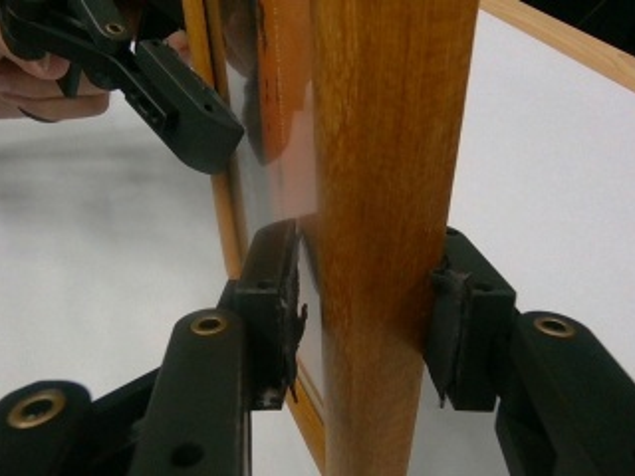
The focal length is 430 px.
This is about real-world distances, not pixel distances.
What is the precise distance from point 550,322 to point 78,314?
0.220 m

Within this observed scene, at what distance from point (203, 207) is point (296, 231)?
7.22 inches

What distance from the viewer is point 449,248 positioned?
8.7 centimetres

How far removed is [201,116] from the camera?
0.408ft

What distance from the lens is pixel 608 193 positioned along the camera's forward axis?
0.875ft

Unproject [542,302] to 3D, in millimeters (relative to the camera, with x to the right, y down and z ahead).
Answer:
(114, 33, 219)

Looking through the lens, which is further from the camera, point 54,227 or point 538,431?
point 54,227

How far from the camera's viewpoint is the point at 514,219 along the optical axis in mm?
255

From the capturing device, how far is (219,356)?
61 mm

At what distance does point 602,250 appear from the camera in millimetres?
239

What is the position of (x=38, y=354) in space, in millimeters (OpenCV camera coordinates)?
(-134, 56, 204)

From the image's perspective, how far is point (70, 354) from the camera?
20.4 centimetres

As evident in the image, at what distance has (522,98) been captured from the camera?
13.11 inches

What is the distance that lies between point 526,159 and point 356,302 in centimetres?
25.8

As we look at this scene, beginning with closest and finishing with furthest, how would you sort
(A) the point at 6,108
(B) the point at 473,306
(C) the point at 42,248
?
(B) the point at 473,306 < (A) the point at 6,108 < (C) the point at 42,248

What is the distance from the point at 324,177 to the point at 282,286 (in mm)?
21

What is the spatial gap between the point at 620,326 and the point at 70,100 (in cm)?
28.6

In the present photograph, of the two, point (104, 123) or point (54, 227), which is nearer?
point (54, 227)

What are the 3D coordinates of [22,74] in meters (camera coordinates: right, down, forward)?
(-0.127, -0.071, 0.184)

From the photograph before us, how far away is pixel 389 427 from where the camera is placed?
0.317 feet

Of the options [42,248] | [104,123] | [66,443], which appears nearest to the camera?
[66,443]
